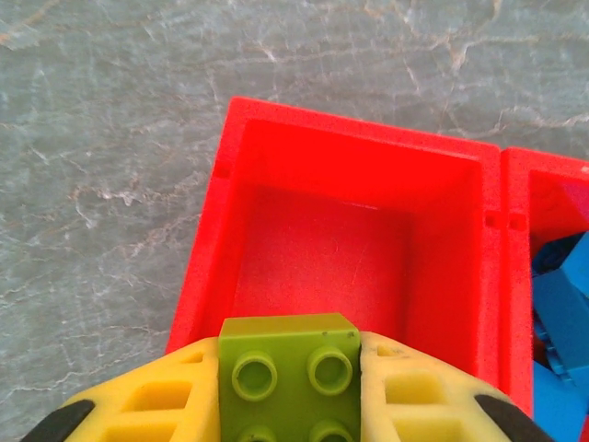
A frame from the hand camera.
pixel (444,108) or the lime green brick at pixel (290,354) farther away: Pixel (444,108).
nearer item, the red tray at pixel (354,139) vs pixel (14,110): The red tray at pixel (354,139).
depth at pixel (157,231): 8.5 in.
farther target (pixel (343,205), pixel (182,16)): Pixel (182,16).
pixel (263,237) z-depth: 8.5 in.
